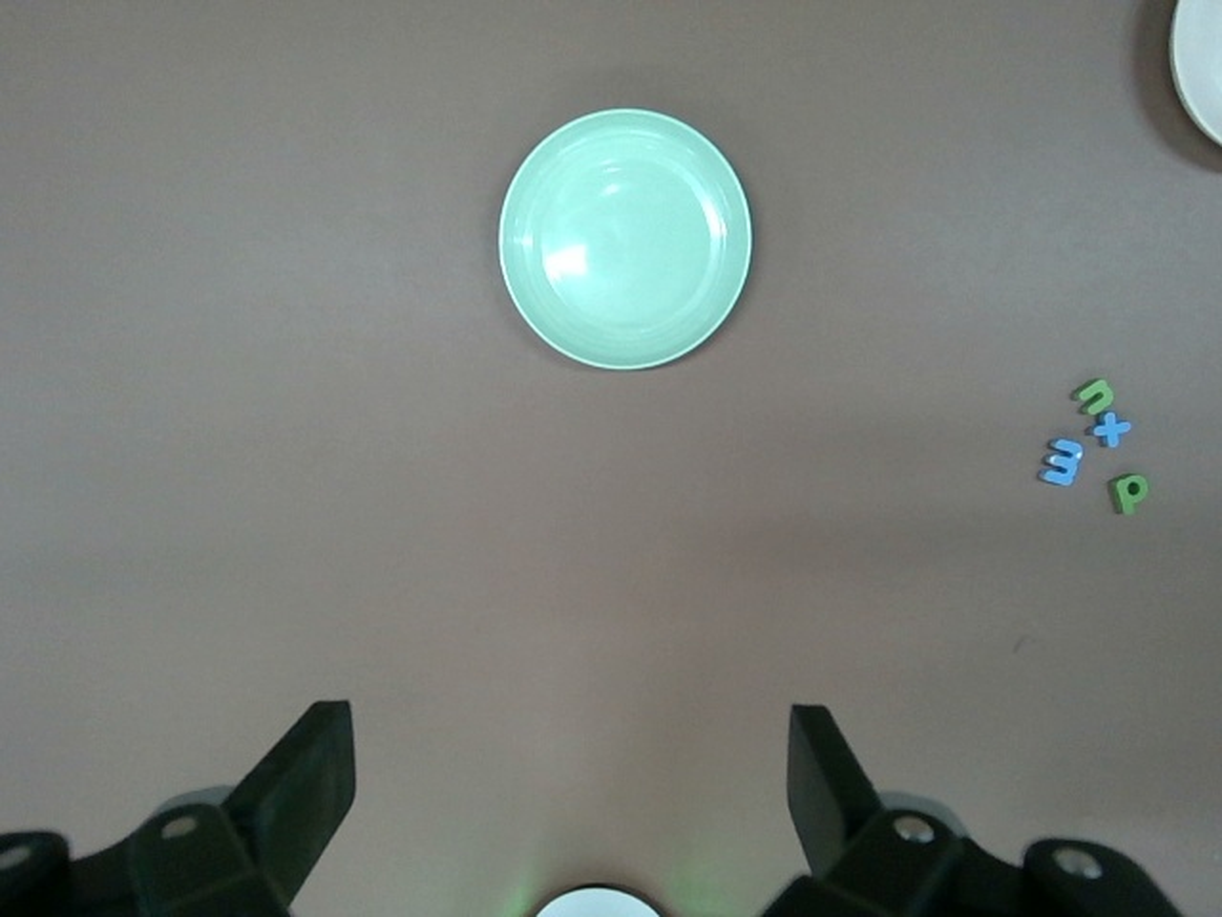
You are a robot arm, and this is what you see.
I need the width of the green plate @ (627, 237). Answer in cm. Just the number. 20.2
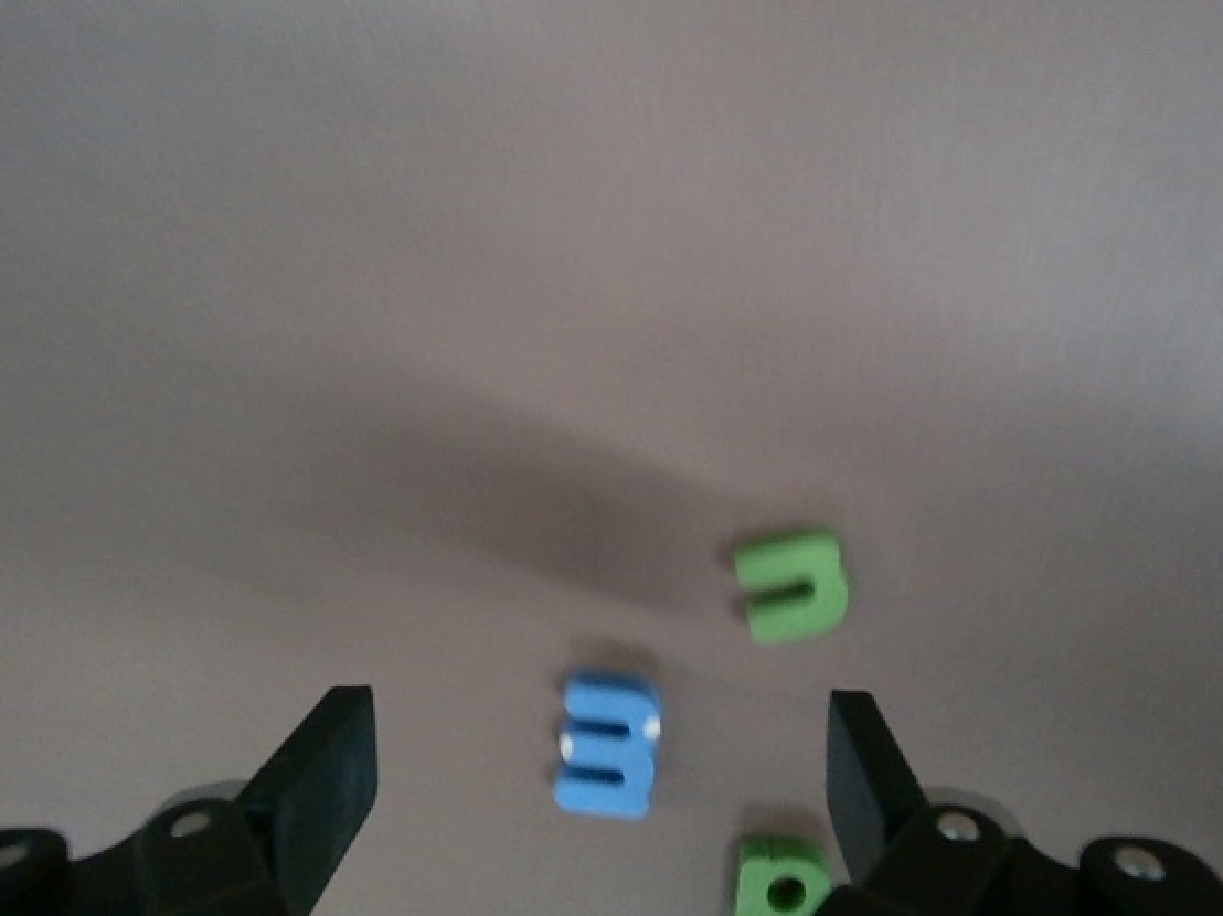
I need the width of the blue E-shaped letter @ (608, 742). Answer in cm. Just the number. 2.4
